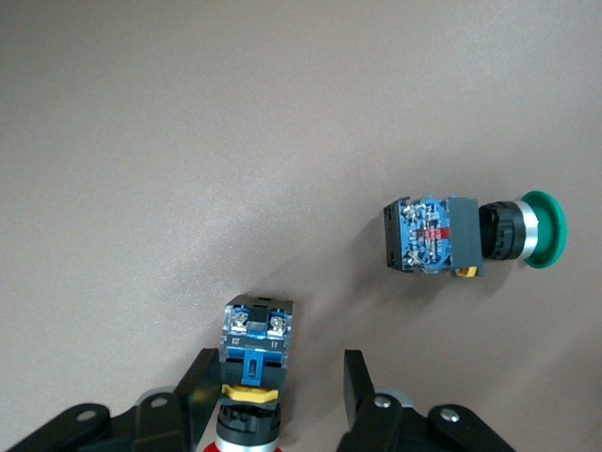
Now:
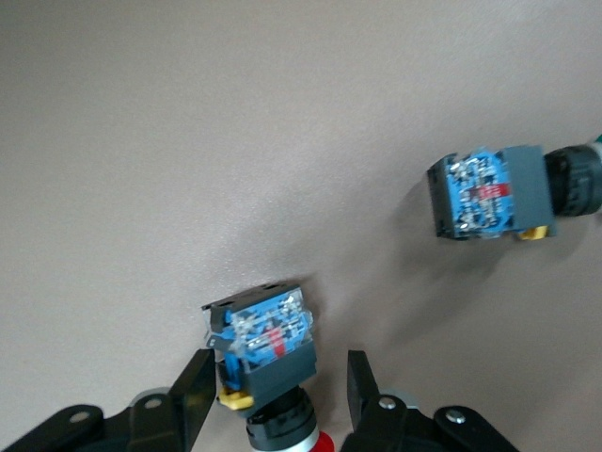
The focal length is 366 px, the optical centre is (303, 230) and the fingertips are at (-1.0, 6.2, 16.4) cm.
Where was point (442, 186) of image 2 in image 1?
[395, 224]
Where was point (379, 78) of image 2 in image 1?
[350, 122]
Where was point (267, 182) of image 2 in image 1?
[241, 203]
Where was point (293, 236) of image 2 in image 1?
[260, 255]
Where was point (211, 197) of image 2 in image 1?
[186, 211]
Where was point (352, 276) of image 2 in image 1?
[311, 295]
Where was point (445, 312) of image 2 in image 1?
[390, 333]
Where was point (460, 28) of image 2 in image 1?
[422, 89]
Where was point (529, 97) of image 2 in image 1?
[473, 155]
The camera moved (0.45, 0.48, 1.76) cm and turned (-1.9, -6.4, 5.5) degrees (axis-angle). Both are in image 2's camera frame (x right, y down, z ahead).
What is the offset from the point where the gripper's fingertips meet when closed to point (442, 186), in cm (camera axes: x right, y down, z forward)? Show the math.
Match in image 1: (395, 224)
Lens distortion: small, but there's too little parallax to triangulate reliably
Depth by eye: about 15.0 cm
Right of the camera = (x - centre x) * depth / focal length = (442 - 303) * 15.0 / 366 = 5.7 cm
Down from the camera = (y - centre y) * depth / focal length = (186 - 230) * 15.0 / 366 = -1.8 cm
Offset = (right, down, depth) - fingertips = (5.7, -1.8, 15.0) - (-1.0, 6.2, 16.4) = (6.7, -8.0, -1.4) cm
Between the fingers? no
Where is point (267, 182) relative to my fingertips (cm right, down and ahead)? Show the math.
Match in image 1: (241, 203)
Lens distortion: small
With the camera's turn undone = (241, 203) rotated by (1.9, 6.4, -5.5) degrees = (279, 195)
Shift in y = 195 - 182 = 13 px
Pixels from centre = 195 - 230 = -35 px
Depth = (focal length * move down - pixels from centre * move ahead) / shift = (366 * 0.48 - (-35) * 1.76) / 13 = (175.68 - (-61.6)) / 13 = 237.28 / 13 = 18.3 cm
Right of the camera = (x - centre x) * depth / focal length = (267 - 303) * 18.3 / 366 = -1.8 cm
Down from the camera = (y - centre y) * depth / focal length = (182 - 230) * 18.3 / 366 = -2.4 cm
Offset = (right, down, depth) - fingertips = (-1.8, -2.4, 18.3) - (-1.0, 6.2, 16.4) = (-0.8, -8.6, 1.9) cm
Between the fingers? no
